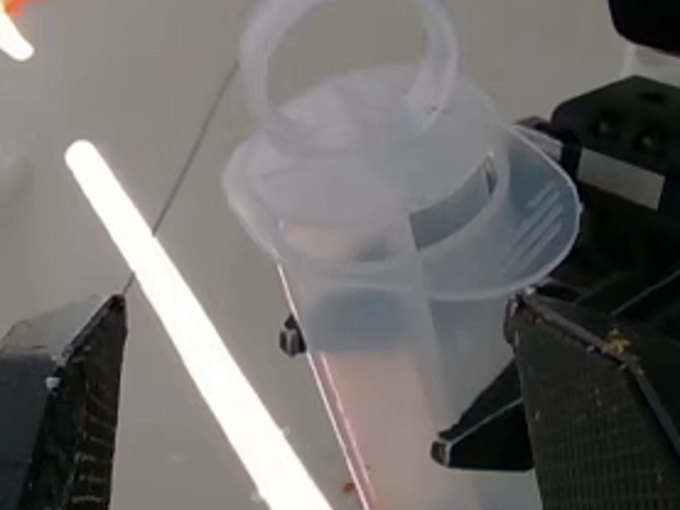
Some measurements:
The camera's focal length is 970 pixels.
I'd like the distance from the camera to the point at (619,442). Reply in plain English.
The depth is 8.1cm.

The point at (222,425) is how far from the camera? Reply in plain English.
I'd say 43.0cm.

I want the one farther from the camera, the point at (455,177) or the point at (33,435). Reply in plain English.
The point at (455,177), I'd say.

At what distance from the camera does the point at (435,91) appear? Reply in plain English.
It's roughly 15.0cm from the lens.

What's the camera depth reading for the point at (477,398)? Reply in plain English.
16.5cm.

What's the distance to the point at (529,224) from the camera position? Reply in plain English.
About 15.5cm.

